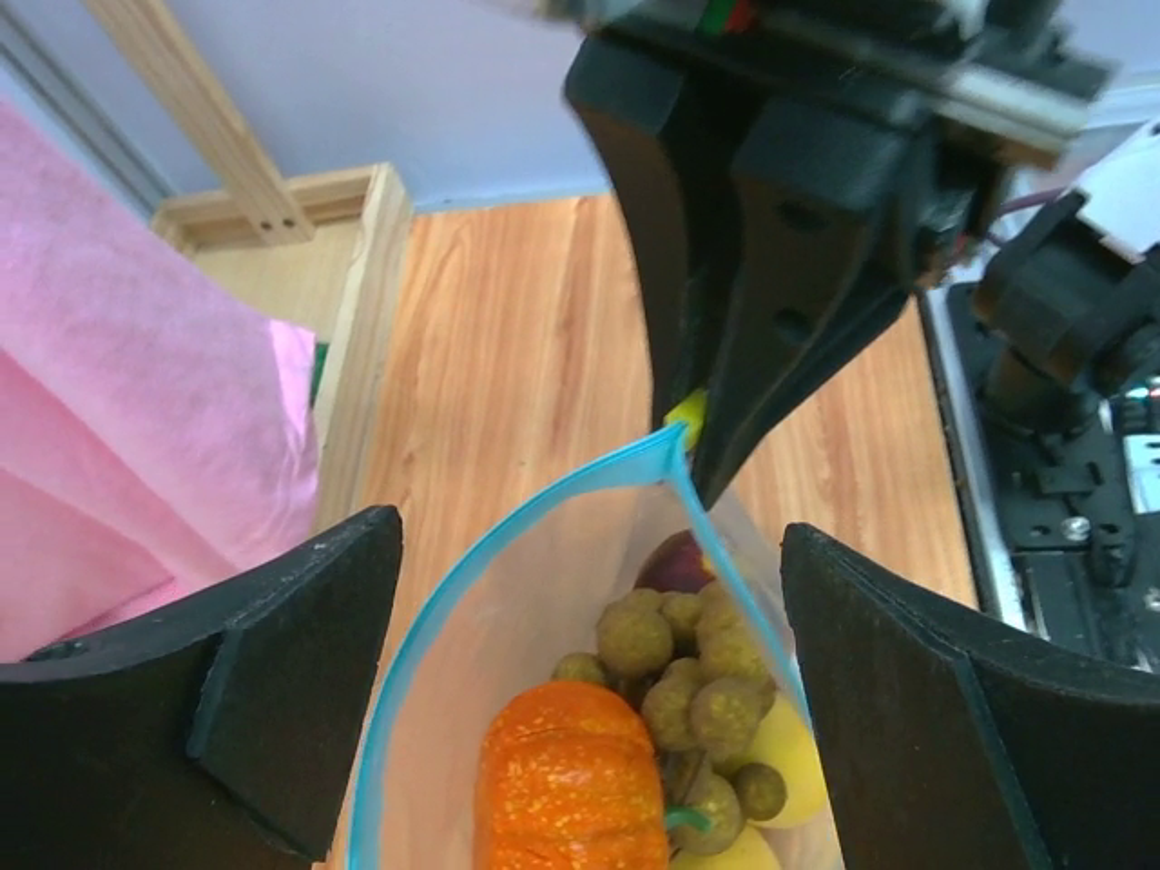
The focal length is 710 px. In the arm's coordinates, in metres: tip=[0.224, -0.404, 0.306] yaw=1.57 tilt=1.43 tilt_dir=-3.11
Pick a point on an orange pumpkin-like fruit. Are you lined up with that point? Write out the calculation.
Orange pumpkin-like fruit: pixel (570, 798)
Spot straight below the gripper: (665, 669)
Gap right in the image ≈ -0.020 m
Gap up in the image ≈ -0.045 m
Image right, in the arm's axes = (cos(yaw), sin(yaw)) = (cos(1.57), sin(1.57)) = (0.001, 1.000)
Image up, in the arm's axes = (-sin(yaw), cos(yaw)) = (-1.000, 0.001)
Move = gap right × image right + gap up × image up = -0.020 × (0.001, 1.000) + (-0.045) × (-1.000, 0.001) = (0.045, -0.020) m
Target = tip + move = (0.224, -0.404) + (0.045, -0.020) = (0.269, -0.424) m
Length of the move = √(0.045² + (-0.020)²) = 0.049 m
Lined up (within 0.02 m)? 0.049 ≥ 0.02, so no
